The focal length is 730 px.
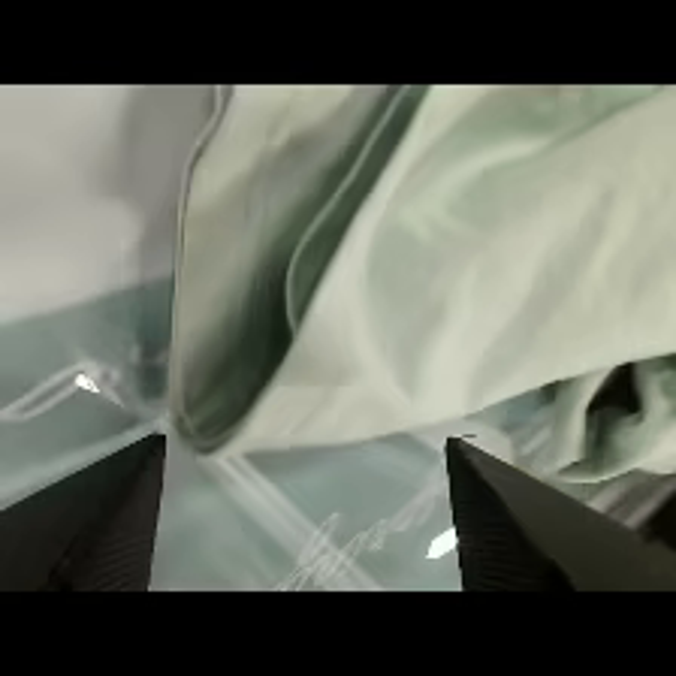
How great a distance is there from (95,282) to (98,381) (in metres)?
0.024

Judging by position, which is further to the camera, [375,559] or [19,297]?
[375,559]

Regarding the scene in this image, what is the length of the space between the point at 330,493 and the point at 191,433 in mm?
82

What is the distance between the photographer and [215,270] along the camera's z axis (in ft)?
0.551

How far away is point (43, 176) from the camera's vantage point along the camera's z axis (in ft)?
0.435

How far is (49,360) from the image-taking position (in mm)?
150

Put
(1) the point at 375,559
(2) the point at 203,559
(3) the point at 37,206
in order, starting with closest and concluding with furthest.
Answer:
(3) the point at 37,206, (2) the point at 203,559, (1) the point at 375,559

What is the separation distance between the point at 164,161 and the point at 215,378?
0.190ft

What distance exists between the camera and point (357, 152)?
182mm

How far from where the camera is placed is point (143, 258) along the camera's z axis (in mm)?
155

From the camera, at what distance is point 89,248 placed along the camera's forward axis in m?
0.145

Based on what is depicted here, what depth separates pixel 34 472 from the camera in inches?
6.30

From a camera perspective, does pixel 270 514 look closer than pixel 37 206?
No

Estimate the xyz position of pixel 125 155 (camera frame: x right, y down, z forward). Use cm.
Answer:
(-3.7, -3.8, 14.2)

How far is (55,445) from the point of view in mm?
161

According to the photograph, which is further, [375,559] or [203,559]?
[375,559]

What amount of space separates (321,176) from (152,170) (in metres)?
0.046

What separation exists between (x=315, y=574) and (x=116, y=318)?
154 mm

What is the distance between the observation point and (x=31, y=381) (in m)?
0.150

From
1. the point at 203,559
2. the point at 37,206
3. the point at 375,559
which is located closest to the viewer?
the point at 37,206

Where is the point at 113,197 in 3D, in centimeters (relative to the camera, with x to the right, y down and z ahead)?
(-4.0, -3.0, 14.4)

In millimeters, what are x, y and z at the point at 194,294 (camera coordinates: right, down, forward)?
(-28, -13, 167)
